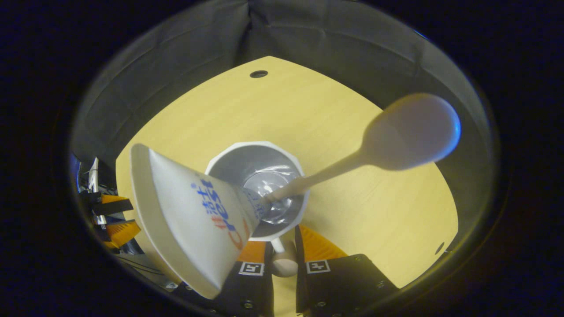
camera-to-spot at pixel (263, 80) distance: 13.2 inches
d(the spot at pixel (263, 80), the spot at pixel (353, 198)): 15.5 inches
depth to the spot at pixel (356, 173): 8.6 inches
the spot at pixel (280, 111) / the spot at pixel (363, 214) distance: 10.8 inches
